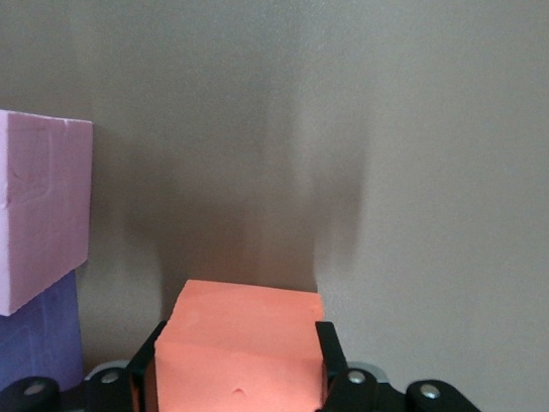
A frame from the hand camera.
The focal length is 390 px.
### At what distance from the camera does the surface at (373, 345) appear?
about 0.189 meters

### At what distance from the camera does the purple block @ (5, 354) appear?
about 0.126 meters

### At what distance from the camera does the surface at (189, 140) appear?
about 0.169 meters

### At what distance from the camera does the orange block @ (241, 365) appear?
about 0.129 meters

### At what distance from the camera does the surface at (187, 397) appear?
about 0.130 meters

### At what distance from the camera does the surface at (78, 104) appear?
about 0.164 meters

